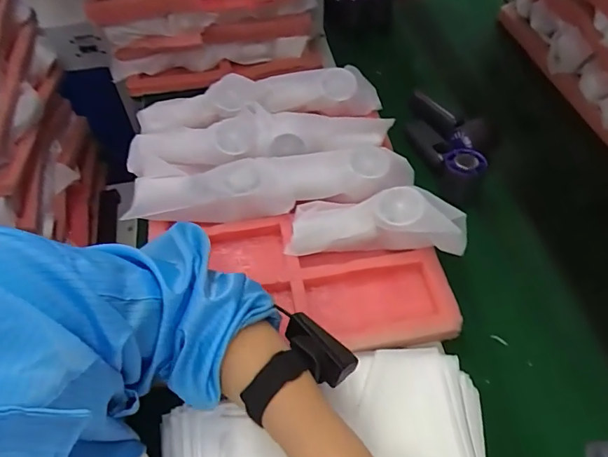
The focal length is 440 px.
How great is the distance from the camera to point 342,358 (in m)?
0.391

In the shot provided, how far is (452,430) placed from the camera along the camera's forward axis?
40.8 centimetres

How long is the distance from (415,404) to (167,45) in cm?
62.2

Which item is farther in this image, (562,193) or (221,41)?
(562,193)

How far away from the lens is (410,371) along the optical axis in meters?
0.428

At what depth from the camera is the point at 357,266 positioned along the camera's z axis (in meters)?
0.515

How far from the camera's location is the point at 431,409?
1.350 feet

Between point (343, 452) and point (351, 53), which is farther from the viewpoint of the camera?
point (351, 53)

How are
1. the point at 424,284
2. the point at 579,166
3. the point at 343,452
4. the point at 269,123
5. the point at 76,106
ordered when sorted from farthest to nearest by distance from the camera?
the point at 76,106 > the point at 579,166 > the point at 269,123 > the point at 424,284 > the point at 343,452

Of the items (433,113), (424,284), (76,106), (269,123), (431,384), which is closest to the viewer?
(431,384)

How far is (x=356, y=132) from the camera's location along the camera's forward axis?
0.594m

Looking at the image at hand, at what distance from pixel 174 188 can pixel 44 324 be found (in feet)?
1.044

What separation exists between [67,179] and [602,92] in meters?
0.906

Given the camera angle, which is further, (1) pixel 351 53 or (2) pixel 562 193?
(1) pixel 351 53

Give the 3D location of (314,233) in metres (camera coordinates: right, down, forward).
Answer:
(0.012, 0.006, 0.515)

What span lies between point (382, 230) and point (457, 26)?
3.505 ft

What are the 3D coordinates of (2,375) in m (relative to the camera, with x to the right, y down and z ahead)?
(-0.142, 0.069, 0.209)

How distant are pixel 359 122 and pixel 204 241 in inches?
11.85

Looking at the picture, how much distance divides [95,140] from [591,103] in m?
0.953

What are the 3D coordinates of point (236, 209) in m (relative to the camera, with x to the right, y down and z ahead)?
(-0.082, -0.023, 0.540)

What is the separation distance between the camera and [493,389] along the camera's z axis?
477 mm

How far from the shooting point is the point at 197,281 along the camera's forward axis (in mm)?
367

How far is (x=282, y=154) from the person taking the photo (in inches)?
22.64
